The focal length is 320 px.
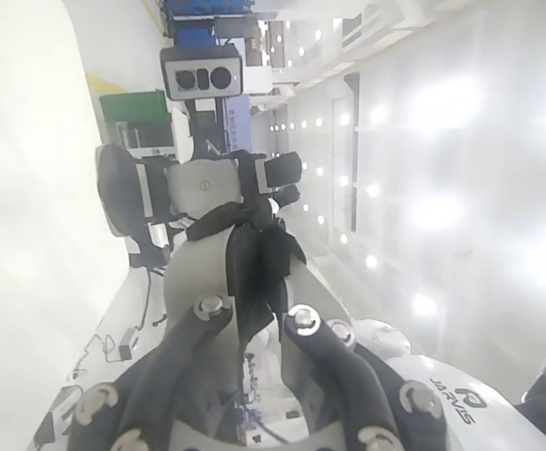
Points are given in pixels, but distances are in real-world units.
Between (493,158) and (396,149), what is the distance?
5.818 ft

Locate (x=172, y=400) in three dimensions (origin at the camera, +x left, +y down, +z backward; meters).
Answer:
(0.023, 0.040, -0.070)

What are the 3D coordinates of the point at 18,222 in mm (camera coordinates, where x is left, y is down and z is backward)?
(292, -2, -360)

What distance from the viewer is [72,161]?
0.497m

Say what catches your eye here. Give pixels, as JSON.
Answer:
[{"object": "zip tie", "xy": [256, 274]}]

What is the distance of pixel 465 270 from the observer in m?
3.780

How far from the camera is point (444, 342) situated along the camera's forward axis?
14.076 ft

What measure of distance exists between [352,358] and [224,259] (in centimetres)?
5.7

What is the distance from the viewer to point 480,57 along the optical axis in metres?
3.408

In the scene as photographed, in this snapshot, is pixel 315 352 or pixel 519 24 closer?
pixel 315 352

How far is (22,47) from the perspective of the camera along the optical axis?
0.415m

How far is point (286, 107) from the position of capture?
760.5 cm

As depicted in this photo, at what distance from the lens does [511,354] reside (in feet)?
11.202

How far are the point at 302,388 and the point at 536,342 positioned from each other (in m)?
3.986

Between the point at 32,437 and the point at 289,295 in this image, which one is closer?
the point at 289,295

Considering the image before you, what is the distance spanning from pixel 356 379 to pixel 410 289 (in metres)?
5.292

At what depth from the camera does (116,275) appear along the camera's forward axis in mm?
617
